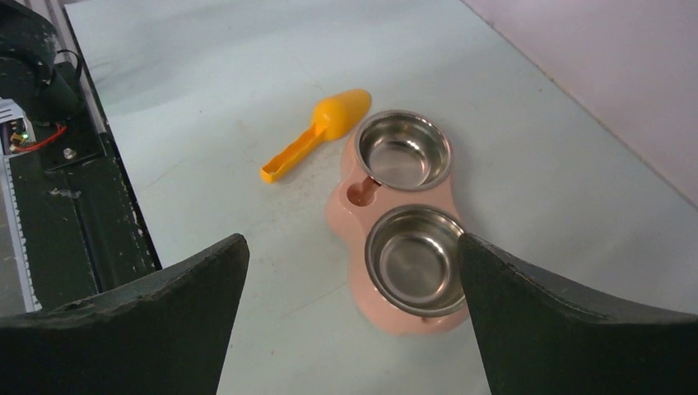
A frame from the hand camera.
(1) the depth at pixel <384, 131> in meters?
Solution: 0.510 m
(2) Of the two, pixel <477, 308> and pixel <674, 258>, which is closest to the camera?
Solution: pixel <477, 308>
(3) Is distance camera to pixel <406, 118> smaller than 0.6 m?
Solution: yes
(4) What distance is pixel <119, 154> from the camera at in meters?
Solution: 0.490 m
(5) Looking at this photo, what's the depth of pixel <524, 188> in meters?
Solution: 0.525 m
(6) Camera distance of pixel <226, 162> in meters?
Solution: 0.496 m
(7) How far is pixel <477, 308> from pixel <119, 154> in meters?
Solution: 0.528 m
